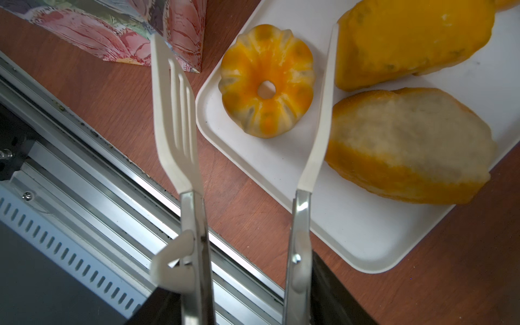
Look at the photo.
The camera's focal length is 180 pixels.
Input: Gripper needs to go left or right to reach the small loaf @ [412, 146]?
Output: right
Input: How much farther forward along the gripper's pointing direction is the tray @ [371, 228] than the fingertips?
Output: 8.7 centimetres
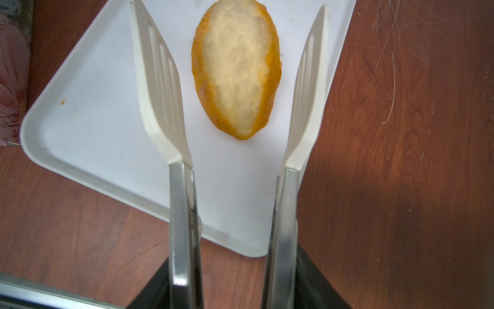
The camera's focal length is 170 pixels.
Input: Gripper needs to go left or right to reach the white tray @ [86, 138]?
Output: left
Input: How much farther forward along the gripper's pointing direction is the white tray @ [86, 138] than the fingertips?
Output: 9.3 centimetres
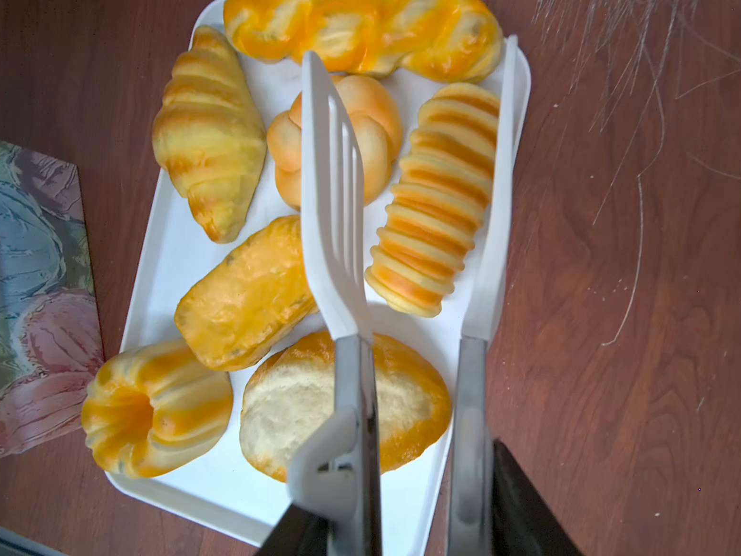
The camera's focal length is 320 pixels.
Input: Gripper needs to go left or right to reach the ridged roll @ [442, 191]?
Output: right
Input: How much farther forward along the gripper's pointing direction is the ridged roll @ [442, 191] than the fingertips?
Output: 13.9 centimetres
